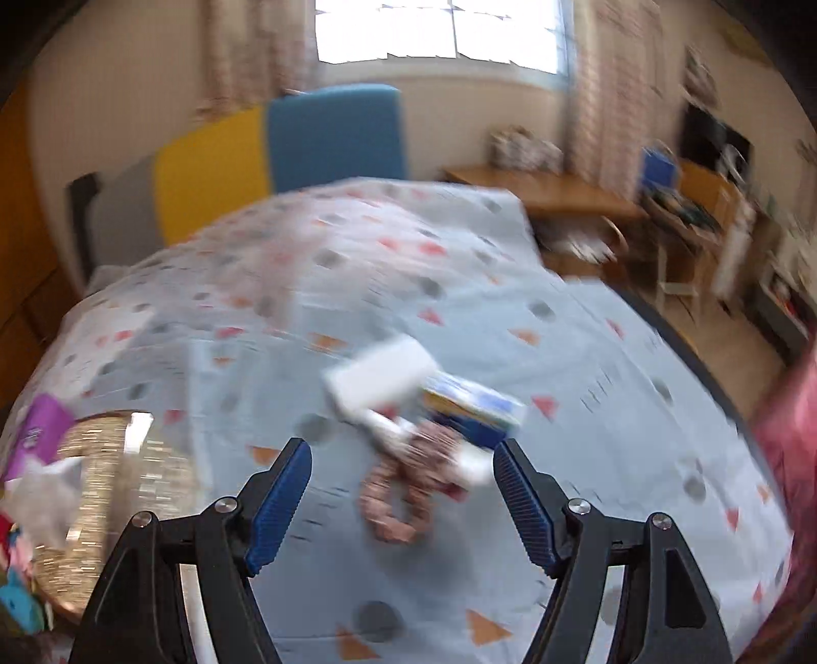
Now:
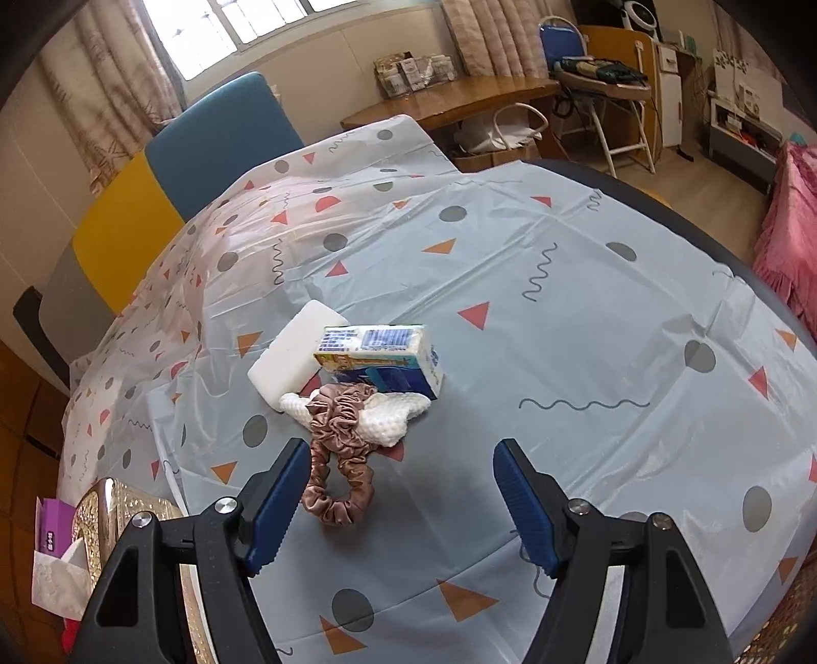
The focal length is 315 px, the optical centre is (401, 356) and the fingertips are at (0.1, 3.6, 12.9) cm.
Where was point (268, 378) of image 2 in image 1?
[352, 389]
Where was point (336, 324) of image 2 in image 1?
[439, 369]
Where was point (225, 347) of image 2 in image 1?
[304, 339]
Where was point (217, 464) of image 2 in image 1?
[258, 445]
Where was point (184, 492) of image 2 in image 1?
[206, 457]
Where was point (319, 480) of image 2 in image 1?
[384, 499]
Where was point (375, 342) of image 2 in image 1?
[486, 401]
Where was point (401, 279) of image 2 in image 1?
[487, 350]
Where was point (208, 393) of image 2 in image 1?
[270, 373]
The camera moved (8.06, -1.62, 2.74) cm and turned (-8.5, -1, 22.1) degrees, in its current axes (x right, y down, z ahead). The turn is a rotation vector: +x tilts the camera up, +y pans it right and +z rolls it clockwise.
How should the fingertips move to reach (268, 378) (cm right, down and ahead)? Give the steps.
Same point in image 1: (352, 389)
Lens distortion: too large to triangulate
Estimated depth ≈ 25.7 cm
Right of the camera ≈ -11.6 cm
Down from the camera ≈ 2.0 cm
Offset = (right, down, depth) - fingertips = (-11.6, 2.0, 25.7) - (0.1, 3.6, 12.9) = (-11.7, -1.6, 12.8) cm
If I closed now, would that point be between the fingertips? no
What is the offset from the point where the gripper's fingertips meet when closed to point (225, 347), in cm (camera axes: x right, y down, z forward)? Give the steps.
Same point in image 1: (304, 339)
Lens distortion: too large to triangulate
Estimated depth ≈ 30.0 cm
Right of the camera ≈ -18.9 cm
Down from the camera ≈ -1.0 cm
Offset = (right, down, depth) - fingertips = (-18.9, -1.0, 30.0) - (0.1, 3.6, 12.9) = (-19.0, -4.6, 17.1) cm
If I closed now, would that point be between the fingertips? no
